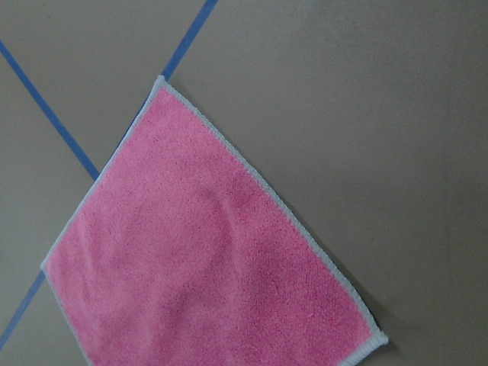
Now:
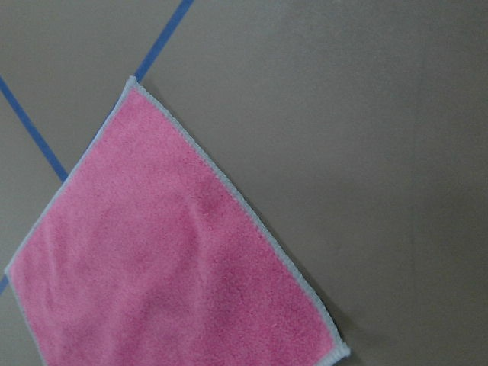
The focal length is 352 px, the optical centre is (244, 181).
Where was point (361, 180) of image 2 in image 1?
[393, 172]
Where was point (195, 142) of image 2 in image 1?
[225, 139]
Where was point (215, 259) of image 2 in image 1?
[249, 252]
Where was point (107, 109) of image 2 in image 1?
[136, 109]
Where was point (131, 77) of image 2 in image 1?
[159, 76]
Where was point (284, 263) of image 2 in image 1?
[317, 254]
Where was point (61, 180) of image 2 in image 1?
[93, 178]
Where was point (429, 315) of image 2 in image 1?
[464, 302]
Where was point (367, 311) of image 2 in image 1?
[401, 299]
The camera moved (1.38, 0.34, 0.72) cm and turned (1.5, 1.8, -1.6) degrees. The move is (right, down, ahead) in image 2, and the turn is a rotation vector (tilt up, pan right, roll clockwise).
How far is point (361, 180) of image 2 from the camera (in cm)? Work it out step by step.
Match in image 1: (393, 172)
Lens distortion: small
Without the rotation = (393, 172) rotated by (-1.5, -1.8, 1.6) degrees = (380, 185)
Disparity in x = 380 - 361 = 19 px
Pixels from centre = 380 - 244 = 136 px
Depth = (focal length · move right - pixels from centre · move ahead) / disparity = (352 · 1.38 - 136 · 0.72) / 19 = (485.76 - 97.92) / 19 = 387.84 / 19 = 20.4 cm
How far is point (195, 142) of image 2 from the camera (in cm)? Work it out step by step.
Match in image 1: (225, 139)
Lens distortion: small
Without the rotation = (225, 139) rotated by (-1.5, -1.8, 1.6) degrees = (215, 148)
Disparity in x = 215 - 195 = 20 px
Pixels from centre = 215 - 244 = -29 px
Depth = (focal length · move right - pixels from centre · move ahead) / disparity = (352 · 1.38 - (-29) · 0.72) / 20 = (485.76 - (-20.88)) / 20 = 506.64 / 20 = 25.3 cm
